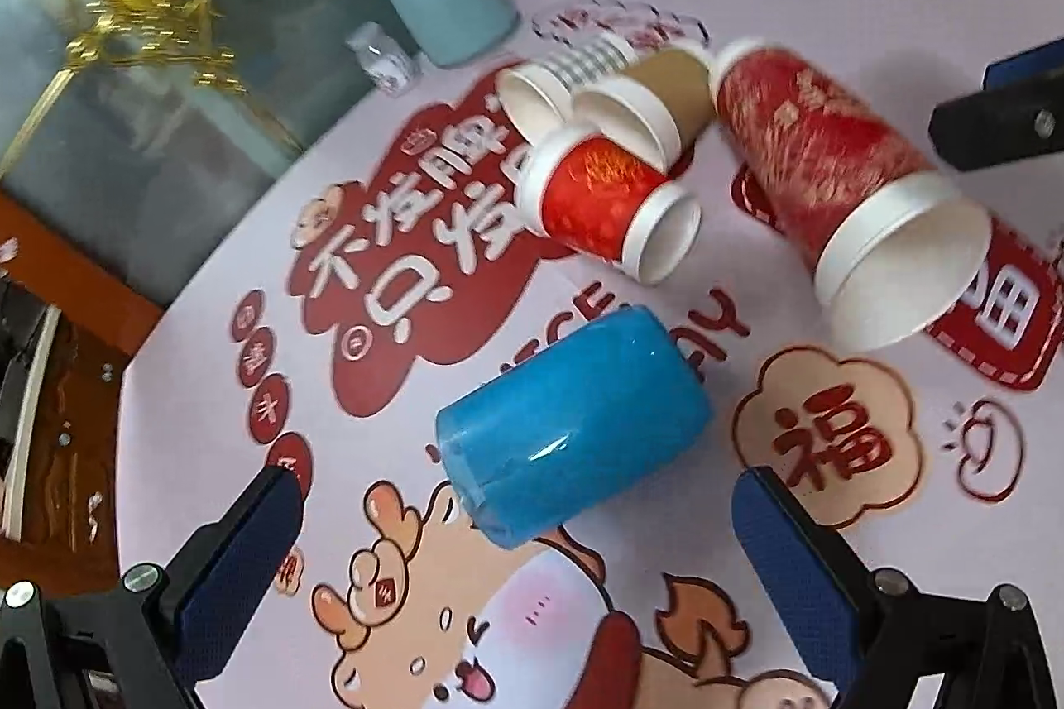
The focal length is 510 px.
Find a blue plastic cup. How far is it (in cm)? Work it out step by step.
Location: (571, 422)
Endpoints: (457, 495), (684, 360)
Size in pixels = sqrt((684 - 457)**2 + (495 - 360)**2) = 264 px
Actual size ~ 10.4 cm
Distance = focal length * actual size / size in pixels = 510 * 10.4 / 264 = 20.1 cm
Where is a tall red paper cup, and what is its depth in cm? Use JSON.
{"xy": [846, 186], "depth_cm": 15.6}
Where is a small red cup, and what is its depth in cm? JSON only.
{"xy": [611, 198], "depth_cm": 23.7}
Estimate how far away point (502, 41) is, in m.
0.498
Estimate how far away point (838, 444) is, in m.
0.185
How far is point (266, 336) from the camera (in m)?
0.428
